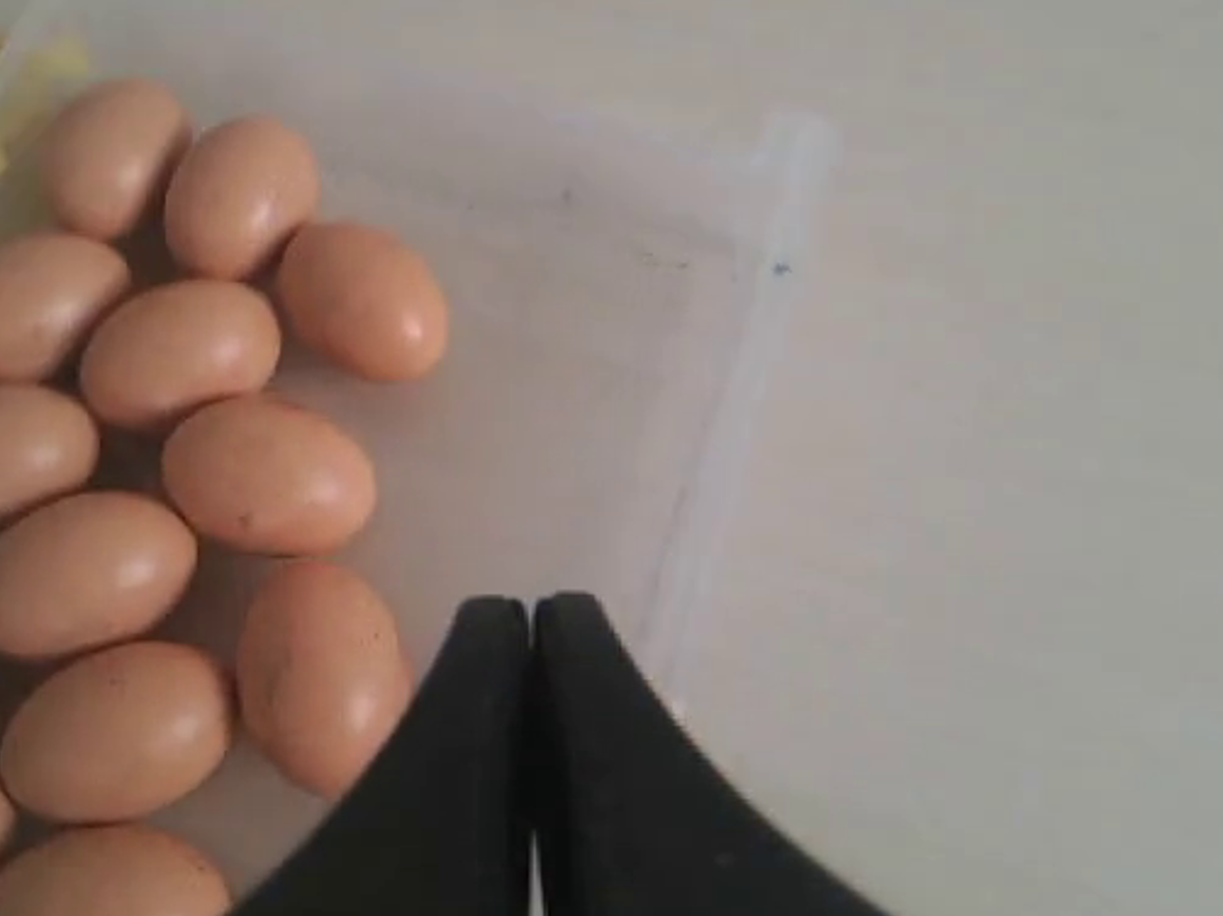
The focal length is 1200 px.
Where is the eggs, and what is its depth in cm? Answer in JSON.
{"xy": [176, 349], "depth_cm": 33.4}
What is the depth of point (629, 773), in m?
0.083
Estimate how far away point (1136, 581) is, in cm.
35.8
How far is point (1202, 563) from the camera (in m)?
0.361
